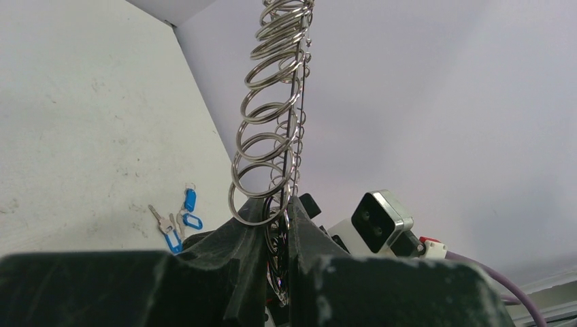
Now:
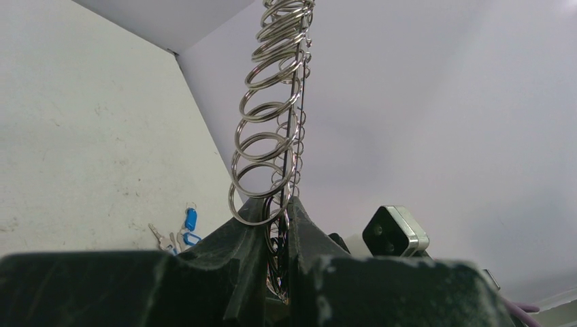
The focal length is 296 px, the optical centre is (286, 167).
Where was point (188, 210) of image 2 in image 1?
[188, 191]
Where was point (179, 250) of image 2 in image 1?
[179, 232]
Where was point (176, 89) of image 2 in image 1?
[174, 64]
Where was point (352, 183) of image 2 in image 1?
[351, 167]
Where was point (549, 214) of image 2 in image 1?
[541, 204]
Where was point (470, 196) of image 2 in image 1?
[466, 184]
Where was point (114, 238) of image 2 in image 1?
[115, 219]
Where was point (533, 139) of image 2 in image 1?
[533, 130]
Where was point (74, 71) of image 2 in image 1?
[69, 44]
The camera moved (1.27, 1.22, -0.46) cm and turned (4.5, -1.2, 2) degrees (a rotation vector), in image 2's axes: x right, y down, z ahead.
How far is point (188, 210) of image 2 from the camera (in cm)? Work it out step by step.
Same point in image 1: (188, 191)
Lens distortion: small
Without the rotation = (188, 191) rotated by (-4.5, 1.2, -2) degrees = (195, 218)
Shift in y = 218 - 210 = 8 px, too small to triangulate
Estimated depth ≈ 54.1 cm
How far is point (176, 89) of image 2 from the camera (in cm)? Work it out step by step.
Same point in image 1: (174, 64)
Lens distortion: small
Without the rotation = (174, 64) rotated by (-4.5, 1.2, -2) degrees = (181, 94)
Shift in x = 181 - 176 = 5 px, too small to triangulate
Estimated depth ≈ 73.1 cm
